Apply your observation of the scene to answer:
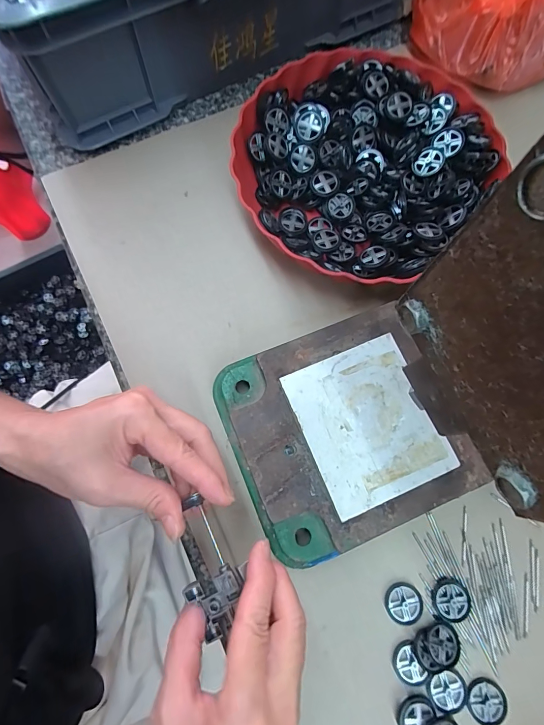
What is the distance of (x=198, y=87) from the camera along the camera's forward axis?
1.260 ft

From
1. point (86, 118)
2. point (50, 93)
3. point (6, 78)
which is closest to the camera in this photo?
point (50, 93)

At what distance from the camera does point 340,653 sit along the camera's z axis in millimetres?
266

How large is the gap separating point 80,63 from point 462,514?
1.593ft

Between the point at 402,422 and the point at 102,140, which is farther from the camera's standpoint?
the point at 102,140

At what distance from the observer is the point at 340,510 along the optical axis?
0.244 meters

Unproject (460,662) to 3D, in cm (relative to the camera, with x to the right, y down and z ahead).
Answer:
(13.9, 22.1, 26.8)

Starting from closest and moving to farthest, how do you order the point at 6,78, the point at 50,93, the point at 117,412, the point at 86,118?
the point at 117,412 → the point at 50,93 → the point at 86,118 → the point at 6,78

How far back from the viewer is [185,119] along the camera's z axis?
389mm

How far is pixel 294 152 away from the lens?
34.8cm

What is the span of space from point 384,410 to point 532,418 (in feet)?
0.580

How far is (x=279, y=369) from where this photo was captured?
0.279m

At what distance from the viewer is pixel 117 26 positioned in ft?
0.944

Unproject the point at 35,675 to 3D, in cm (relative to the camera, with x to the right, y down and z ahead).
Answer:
(-15.6, 20.7, 23.9)

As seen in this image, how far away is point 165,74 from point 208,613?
0.456 m

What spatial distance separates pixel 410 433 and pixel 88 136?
404mm

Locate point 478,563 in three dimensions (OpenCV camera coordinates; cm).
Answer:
(16.2, 15.7, 28.5)

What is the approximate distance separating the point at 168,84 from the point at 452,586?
1.710 ft

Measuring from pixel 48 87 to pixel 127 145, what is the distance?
0.255ft

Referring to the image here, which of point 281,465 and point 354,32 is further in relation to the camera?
point 354,32

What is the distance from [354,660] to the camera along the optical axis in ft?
0.870

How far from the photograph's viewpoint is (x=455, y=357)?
0.345 feet
